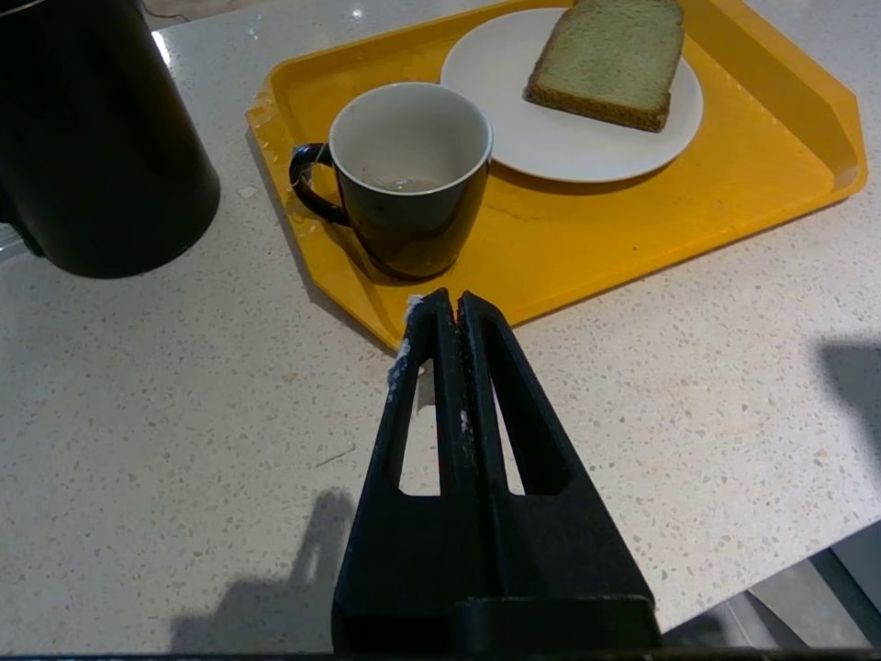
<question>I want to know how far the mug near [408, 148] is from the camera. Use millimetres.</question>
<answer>382 millimetres</answer>
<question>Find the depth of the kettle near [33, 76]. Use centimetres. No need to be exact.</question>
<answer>28 centimetres</answer>
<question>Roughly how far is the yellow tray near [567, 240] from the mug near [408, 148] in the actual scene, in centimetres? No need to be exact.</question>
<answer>13 centimetres</answer>
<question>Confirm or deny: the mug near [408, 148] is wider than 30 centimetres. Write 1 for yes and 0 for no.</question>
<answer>0</answer>
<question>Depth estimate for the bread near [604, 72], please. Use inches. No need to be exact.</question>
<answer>18 inches</answer>
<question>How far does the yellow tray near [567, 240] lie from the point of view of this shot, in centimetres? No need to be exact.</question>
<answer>42 centimetres</answer>
